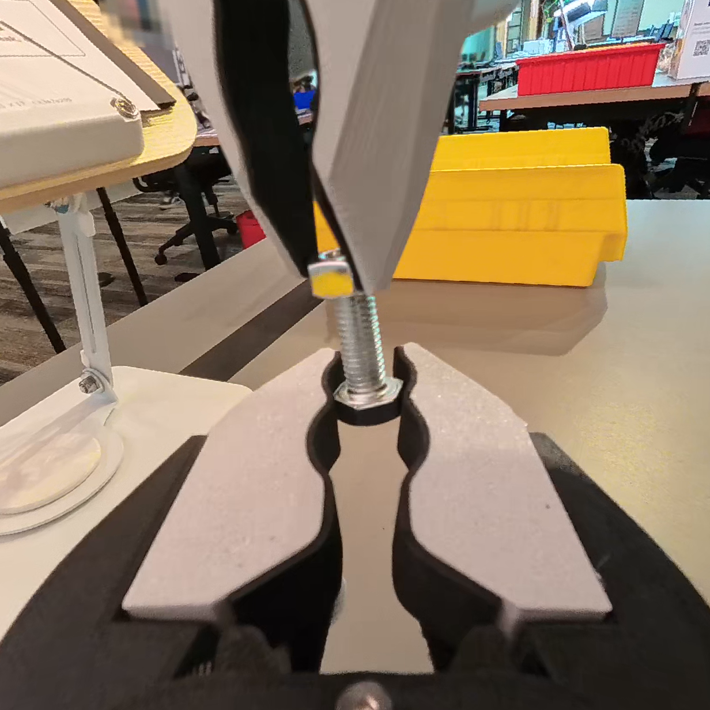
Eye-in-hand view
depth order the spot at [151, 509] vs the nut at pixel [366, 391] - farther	The nut at pixel [366, 391]
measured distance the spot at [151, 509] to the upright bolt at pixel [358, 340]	5.3 centimetres
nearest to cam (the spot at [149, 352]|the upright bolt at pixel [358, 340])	The upright bolt at pixel [358, 340]
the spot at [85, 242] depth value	26.1 centimetres
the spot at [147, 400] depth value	33.1 centimetres
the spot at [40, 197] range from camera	21.4 centimetres
